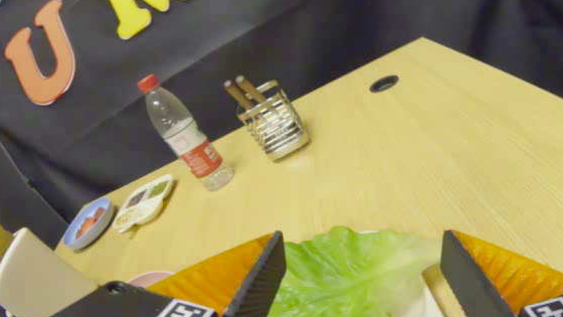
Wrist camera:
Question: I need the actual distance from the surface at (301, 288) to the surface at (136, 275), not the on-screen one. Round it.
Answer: 0.35m

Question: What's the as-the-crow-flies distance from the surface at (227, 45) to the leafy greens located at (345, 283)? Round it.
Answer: 0.72m

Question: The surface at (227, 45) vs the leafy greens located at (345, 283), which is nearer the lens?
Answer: The leafy greens located at (345, 283)

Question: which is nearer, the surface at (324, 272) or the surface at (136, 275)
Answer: The surface at (324, 272)

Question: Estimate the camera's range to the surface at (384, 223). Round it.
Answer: 0.28m

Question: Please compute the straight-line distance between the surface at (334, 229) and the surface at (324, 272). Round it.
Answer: 0.05m

